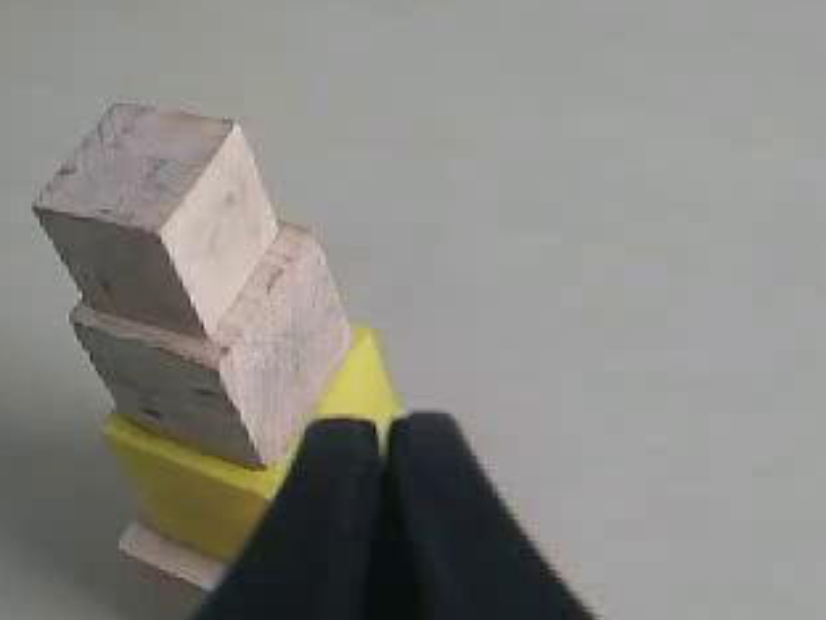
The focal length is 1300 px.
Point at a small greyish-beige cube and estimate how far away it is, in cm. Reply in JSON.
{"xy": [154, 215], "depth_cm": 30.9}
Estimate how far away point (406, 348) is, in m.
0.550
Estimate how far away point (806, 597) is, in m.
0.441
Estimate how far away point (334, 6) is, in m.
0.735
